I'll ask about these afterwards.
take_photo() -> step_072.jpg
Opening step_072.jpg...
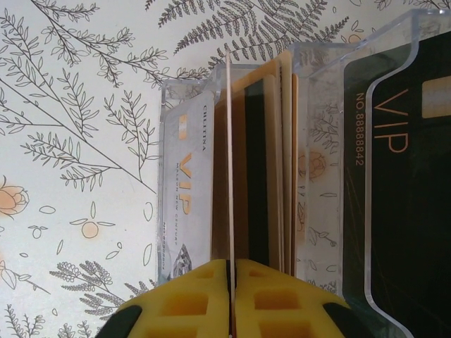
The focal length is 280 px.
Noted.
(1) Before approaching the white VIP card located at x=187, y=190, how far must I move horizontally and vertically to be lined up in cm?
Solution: left 1.8, then up 1.3
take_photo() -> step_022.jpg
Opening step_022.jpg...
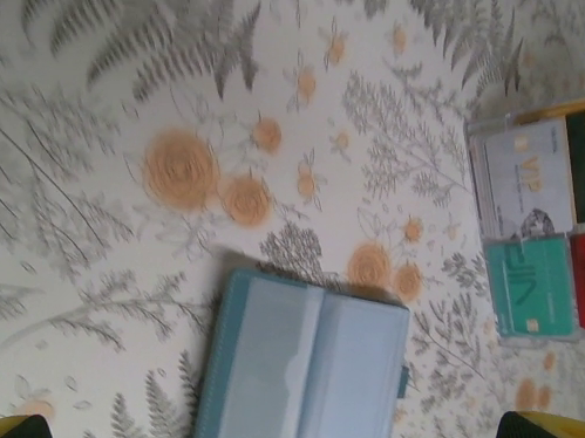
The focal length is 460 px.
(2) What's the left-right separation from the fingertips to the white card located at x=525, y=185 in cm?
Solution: right 20.1
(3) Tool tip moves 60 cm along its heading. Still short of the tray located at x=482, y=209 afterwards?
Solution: no
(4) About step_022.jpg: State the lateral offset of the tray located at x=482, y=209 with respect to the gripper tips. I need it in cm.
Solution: right 17.6
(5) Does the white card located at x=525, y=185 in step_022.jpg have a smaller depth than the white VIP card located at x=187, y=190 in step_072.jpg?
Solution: no
